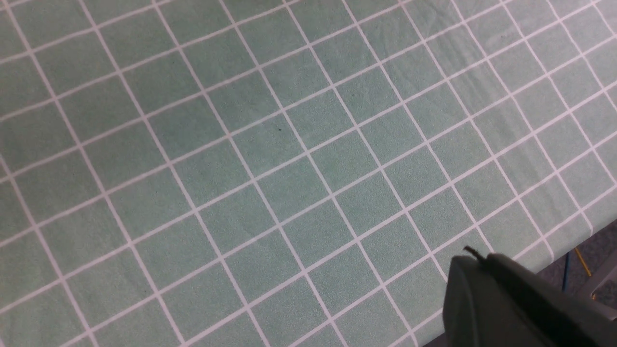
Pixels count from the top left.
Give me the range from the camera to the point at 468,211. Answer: approx. 14.6 inches
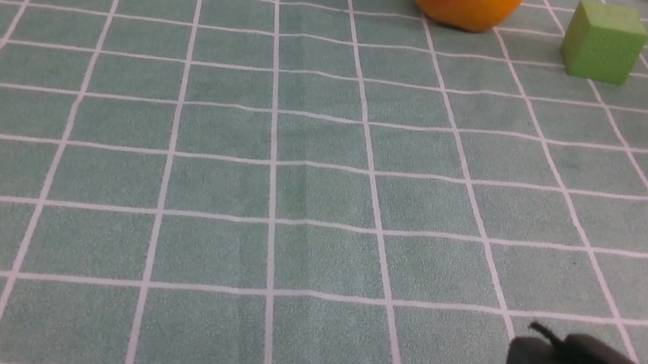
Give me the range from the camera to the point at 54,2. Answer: approx. 15.8 inches
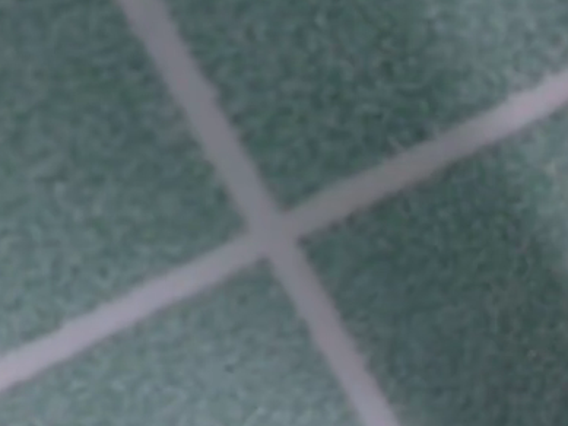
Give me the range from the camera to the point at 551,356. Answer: approx. 4.8 inches
